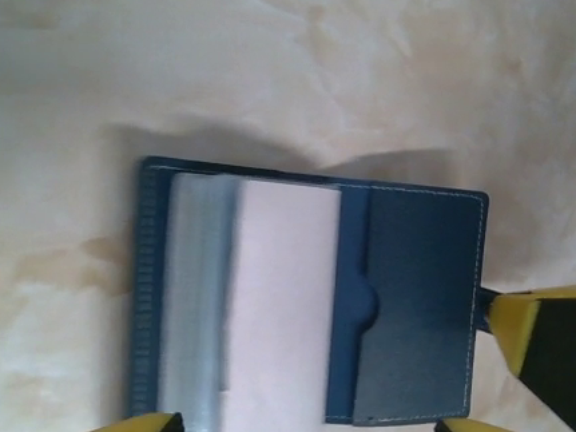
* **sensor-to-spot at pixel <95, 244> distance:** 6.7 inches
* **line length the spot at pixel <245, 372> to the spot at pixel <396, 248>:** 3.2 inches
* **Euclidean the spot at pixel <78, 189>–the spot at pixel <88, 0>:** 2.3 inches
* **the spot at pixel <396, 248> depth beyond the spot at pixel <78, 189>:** 2.0 inches
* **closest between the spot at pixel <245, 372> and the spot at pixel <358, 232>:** the spot at pixel <245, 372>
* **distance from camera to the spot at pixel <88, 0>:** 6.5 inches
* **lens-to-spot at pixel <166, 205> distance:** 6.8 inches
